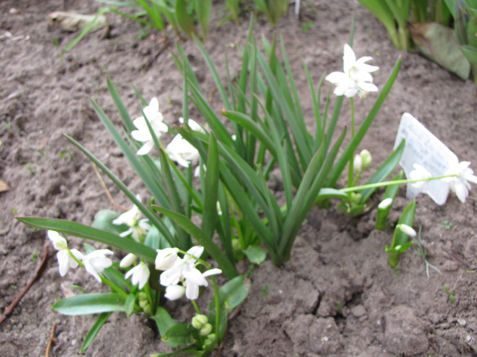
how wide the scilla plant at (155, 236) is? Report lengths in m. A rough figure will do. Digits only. 0.13
